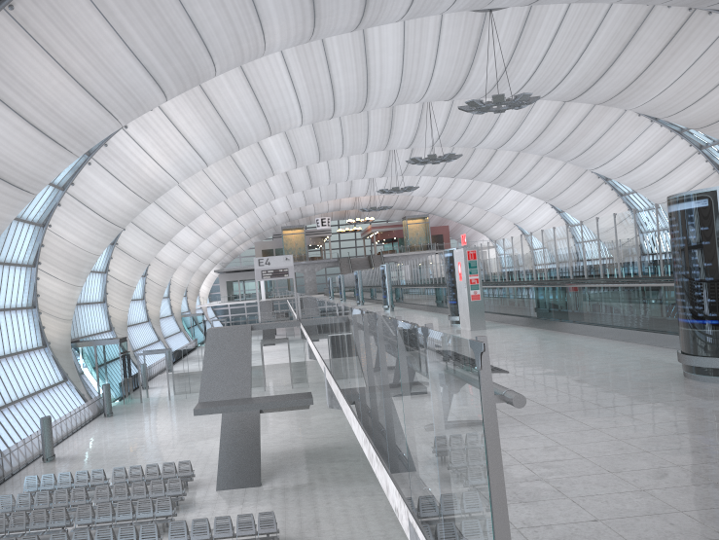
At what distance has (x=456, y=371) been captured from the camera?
3116 millimetres

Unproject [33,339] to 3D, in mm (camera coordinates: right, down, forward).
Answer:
(-17556, 3722, 45730)

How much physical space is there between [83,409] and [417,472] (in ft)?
144

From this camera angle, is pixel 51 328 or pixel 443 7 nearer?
pixel 443 7

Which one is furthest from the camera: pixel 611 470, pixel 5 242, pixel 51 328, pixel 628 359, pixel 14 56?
pixel 51 328

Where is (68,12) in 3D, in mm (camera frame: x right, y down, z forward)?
(-8812, -7810, 25799)

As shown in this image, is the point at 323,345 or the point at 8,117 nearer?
the point at 323,345

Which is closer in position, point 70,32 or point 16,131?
point 70,32

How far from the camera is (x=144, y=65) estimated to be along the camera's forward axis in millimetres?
29184

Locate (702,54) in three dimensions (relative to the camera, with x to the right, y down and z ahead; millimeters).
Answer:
(18348, -11556, 47092)

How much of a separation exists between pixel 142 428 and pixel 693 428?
3858 centimetres

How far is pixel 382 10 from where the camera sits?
1290 inches

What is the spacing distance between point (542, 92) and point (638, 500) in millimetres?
50029

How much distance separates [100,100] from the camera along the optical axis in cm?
2957

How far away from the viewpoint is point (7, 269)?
41.2m

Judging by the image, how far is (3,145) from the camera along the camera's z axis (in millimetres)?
28227

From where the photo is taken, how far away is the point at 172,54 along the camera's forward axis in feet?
96.8

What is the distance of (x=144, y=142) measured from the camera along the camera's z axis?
147ft

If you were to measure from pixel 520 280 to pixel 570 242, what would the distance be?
4645 mm

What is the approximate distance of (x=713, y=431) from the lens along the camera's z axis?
6.23 m

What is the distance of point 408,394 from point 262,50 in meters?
30.3

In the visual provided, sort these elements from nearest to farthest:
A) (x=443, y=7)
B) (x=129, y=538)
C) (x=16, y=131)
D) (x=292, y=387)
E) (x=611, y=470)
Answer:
1. (x=611, y=470)
2. (x=129, y=538)
3. (x=16, y=131)
4. (x=443, y=7)
5. (x=292, y=387)

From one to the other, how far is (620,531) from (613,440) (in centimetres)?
217
